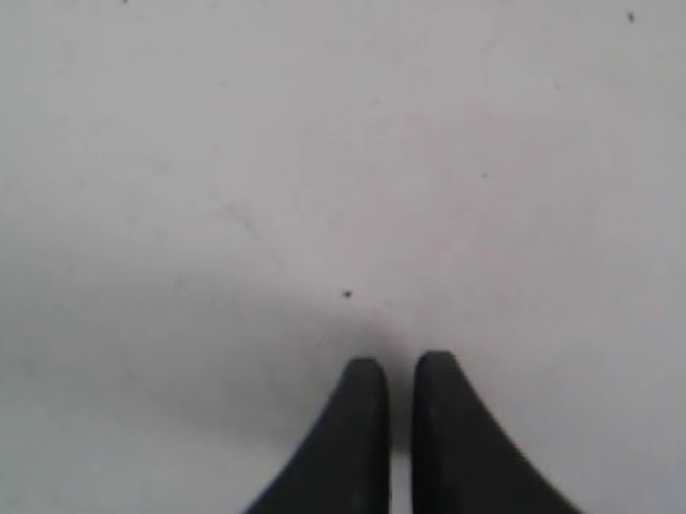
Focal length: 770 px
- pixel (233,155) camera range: 5.4 in
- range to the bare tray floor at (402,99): 5.1 in
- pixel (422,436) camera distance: 3.9 in
